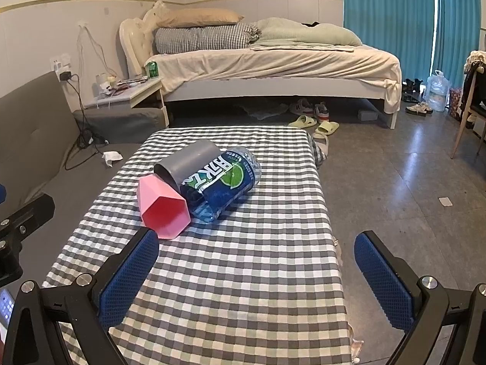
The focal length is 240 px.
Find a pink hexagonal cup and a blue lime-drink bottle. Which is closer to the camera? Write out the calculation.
Pink hexagonal cup: pixel (165, 213), depth ≈ 28.0 cm
Blue lime-drink bottle: pixel (231, 175), depth ≈ 31.6 cm
Comparison: 28.0 < 31.6
Answer: pink hexagonal cup
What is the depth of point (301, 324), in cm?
19.1
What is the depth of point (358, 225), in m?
0.941
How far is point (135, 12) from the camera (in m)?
1.559
